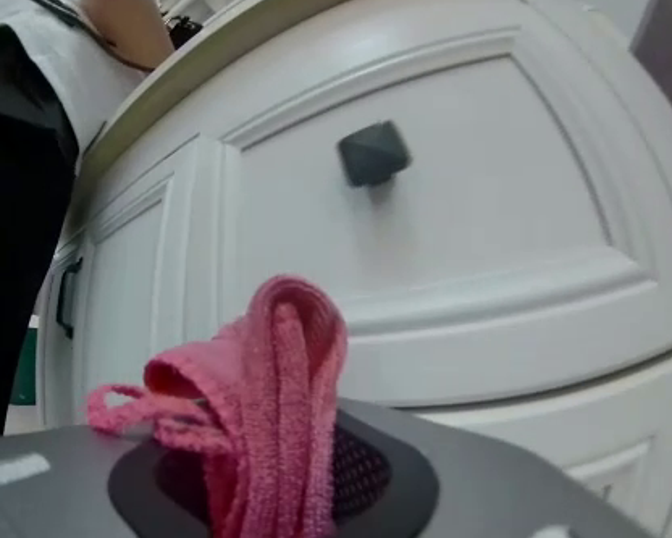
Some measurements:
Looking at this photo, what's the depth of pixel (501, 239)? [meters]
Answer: It's about 0.101 meters away.
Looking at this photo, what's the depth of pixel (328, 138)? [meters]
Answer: It's about 0.142 meters away.
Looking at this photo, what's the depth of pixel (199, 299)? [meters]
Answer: It's about 0.146 meters away.
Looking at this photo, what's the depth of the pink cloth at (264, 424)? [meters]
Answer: It's about 0.065 meters away.
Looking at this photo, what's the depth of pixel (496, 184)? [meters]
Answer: It's about 0.106 meters away.
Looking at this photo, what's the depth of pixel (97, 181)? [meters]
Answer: It's about 0.291 meters away.
